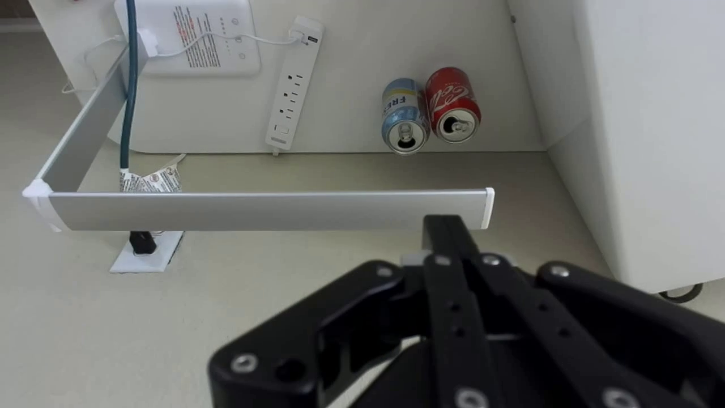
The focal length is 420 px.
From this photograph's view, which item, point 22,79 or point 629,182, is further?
point 22,79

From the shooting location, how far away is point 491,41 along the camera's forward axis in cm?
58.4

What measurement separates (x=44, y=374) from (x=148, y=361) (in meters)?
0.107

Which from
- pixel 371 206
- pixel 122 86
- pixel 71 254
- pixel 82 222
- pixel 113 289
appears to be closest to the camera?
pixel 371 206

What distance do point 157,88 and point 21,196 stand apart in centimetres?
27.9

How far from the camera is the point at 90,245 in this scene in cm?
57.5

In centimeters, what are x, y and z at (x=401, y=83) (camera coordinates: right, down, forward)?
(5.4, -18.2, 61.3)

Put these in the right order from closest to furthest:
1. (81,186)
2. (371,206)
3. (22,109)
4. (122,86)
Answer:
(371,206)
(122,86)
(81,186)
(22,109)

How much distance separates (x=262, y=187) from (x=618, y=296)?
0.609 meters

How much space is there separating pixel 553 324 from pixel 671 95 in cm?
28.8

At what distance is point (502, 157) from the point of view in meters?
0.702

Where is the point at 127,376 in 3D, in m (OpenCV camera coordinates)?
(-0.250, 0.179, 0.437)

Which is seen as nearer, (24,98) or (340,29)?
(340,29)

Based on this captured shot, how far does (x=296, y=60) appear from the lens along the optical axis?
1.920 feet

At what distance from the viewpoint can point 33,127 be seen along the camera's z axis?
82.4 centimetres

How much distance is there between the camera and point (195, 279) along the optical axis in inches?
20.79

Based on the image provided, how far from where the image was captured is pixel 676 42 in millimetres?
271

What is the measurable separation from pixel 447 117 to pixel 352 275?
1.490ft

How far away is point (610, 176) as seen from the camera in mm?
348

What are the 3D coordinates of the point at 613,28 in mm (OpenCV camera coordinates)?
(161, -115, 269)

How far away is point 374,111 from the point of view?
2.190 ft

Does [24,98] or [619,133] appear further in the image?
[24,98]

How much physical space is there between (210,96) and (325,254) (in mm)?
323
